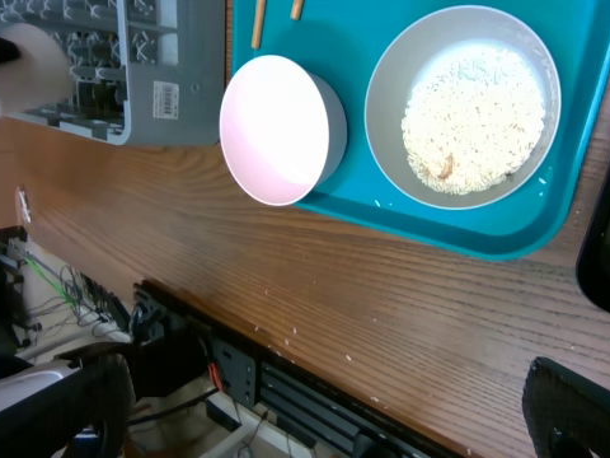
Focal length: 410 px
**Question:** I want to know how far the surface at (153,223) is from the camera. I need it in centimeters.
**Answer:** 57.1

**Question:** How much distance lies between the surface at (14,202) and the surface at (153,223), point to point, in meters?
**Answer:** 0.426

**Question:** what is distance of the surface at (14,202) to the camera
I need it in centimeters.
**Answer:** 81.2

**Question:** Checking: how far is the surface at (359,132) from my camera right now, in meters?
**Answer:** 0.342

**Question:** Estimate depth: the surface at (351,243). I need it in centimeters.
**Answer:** 37.5

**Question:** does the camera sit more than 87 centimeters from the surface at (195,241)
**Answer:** No.

